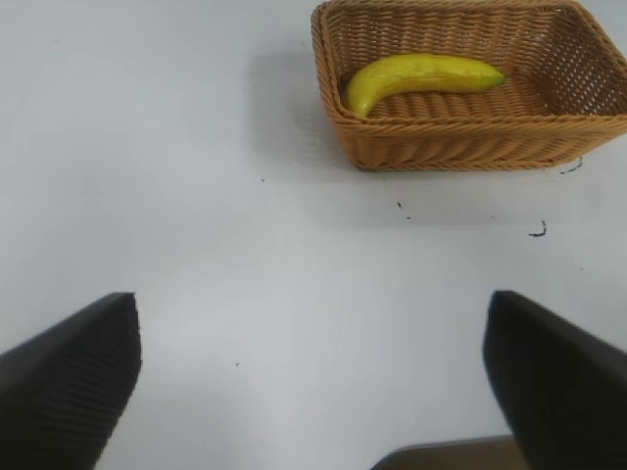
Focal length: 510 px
viewer distance to the banana at (421, 77) (inches): 16.6
nearer the camera, the basket at (460, 137) or point (54, 117): basket at (460, 137)
closest between point (428, 335) and point (188, 48): point (428, 335)
the basket at (460, 137) to the banana at (421, 77) straight line (inches): 3.9
range to point (478, 226) (inches): 14.7
